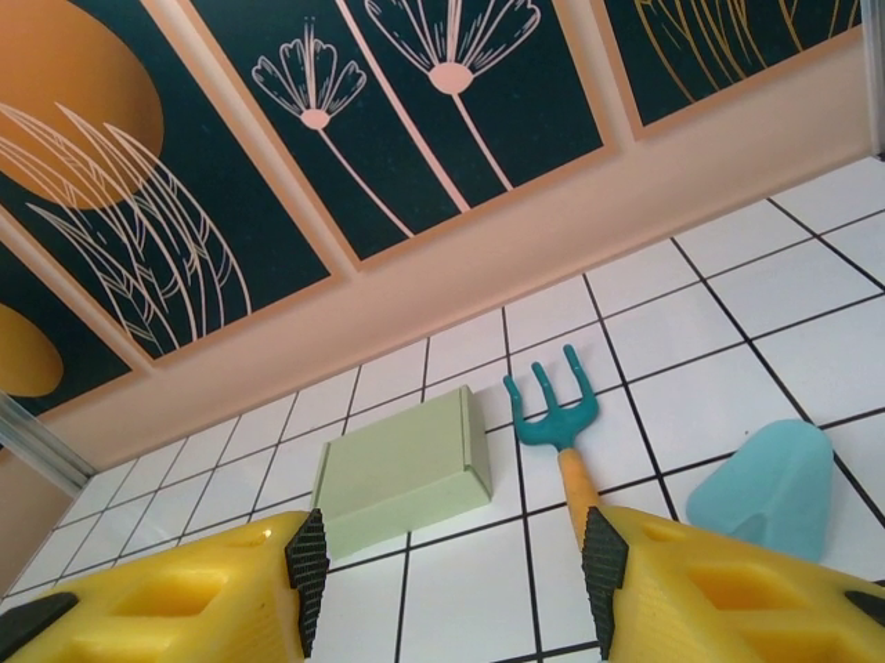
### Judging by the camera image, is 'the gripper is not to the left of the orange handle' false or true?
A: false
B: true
A

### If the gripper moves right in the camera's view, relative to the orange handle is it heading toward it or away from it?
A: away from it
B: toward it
B

